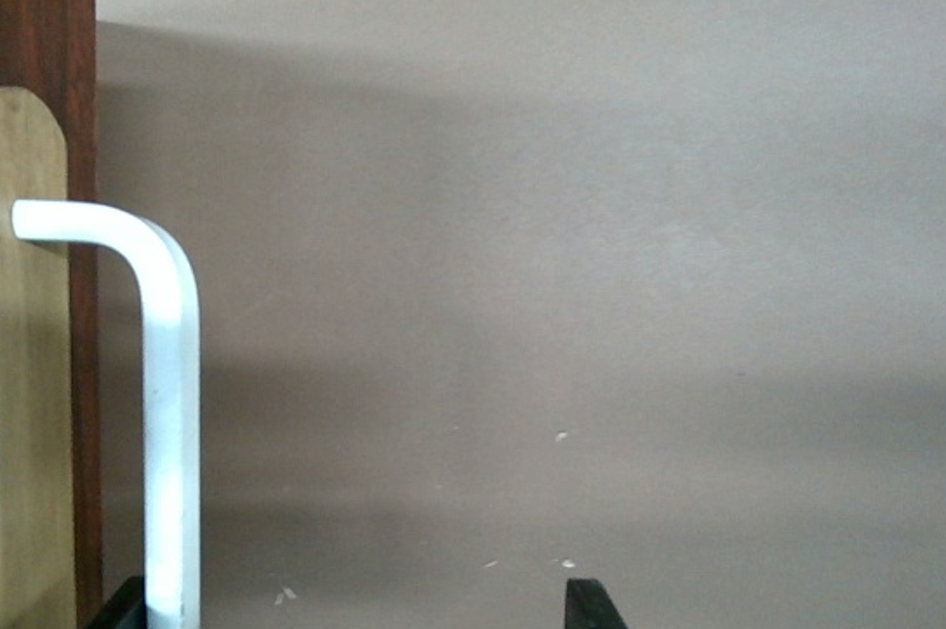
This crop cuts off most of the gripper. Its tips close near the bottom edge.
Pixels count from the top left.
what move, relative to the hand itself, reaches the handle at (x=173, y=463)

3.5 cm to the left; 4.7 cm up; 3.3 cm back

